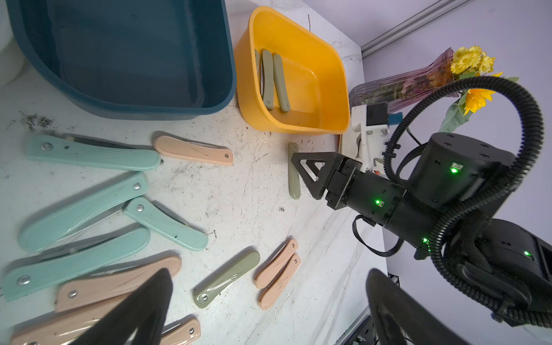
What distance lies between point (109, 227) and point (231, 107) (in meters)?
0.203

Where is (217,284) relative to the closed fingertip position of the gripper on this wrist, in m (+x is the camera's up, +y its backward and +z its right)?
(-0.085, -0.149, -0.068)

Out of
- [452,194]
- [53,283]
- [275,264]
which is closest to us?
[53,283]

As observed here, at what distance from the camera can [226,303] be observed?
25.9 cm

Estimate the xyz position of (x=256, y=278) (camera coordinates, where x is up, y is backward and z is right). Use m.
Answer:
(-0.149, -0.285, -0.022)

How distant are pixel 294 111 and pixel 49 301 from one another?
386 mm

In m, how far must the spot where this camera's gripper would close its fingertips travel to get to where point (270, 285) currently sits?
0.239

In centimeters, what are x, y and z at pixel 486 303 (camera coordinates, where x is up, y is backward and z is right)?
(-11.5, -17.8, 19.8)

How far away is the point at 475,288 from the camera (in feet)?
0.610

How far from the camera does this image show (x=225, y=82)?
9.20 inches

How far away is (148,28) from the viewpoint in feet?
0.749

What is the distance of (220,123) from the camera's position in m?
0.282

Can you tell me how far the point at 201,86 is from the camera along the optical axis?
0.850 feet

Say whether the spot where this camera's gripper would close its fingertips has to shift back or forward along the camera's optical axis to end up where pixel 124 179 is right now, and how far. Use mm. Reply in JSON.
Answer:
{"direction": "forward", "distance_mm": 102}

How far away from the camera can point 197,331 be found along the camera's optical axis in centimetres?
22.4

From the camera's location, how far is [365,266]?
20.23 inches

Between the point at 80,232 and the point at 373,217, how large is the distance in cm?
32.1

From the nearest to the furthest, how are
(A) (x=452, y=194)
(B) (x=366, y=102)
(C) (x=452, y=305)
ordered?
(A) (x=452, y=194), (B) (x=366, y=102), (C) (x=452, y=305)

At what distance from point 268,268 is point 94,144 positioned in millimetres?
260

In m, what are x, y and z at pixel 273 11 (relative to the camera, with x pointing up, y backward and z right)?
(0.218, -0.283, 0.003)

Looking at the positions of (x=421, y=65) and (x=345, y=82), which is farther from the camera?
(x=421, y=65)

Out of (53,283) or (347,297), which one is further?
(347,297)

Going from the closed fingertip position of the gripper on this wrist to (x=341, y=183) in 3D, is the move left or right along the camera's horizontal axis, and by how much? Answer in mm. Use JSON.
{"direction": "right", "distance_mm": 92}

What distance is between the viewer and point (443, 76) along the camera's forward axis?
396 mm

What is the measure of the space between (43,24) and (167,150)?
13.6 cm

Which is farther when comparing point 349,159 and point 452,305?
point 452,305

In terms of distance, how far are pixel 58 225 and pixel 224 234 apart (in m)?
0.161
